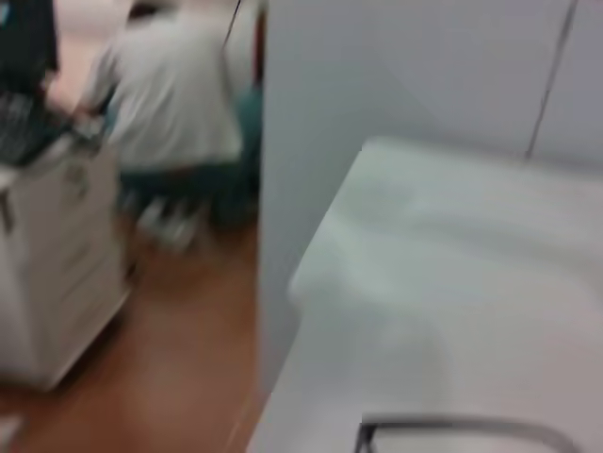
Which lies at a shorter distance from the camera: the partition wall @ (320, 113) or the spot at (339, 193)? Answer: The spot at (339, 193)
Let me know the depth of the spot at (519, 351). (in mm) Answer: 434 millimetres
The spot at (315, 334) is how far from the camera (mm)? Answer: 422 millimetres
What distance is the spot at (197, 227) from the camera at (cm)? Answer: 185.0 centimetres
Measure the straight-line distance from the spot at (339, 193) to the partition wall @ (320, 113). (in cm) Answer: 20.1 centimetres
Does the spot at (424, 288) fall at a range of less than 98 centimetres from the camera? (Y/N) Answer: Y
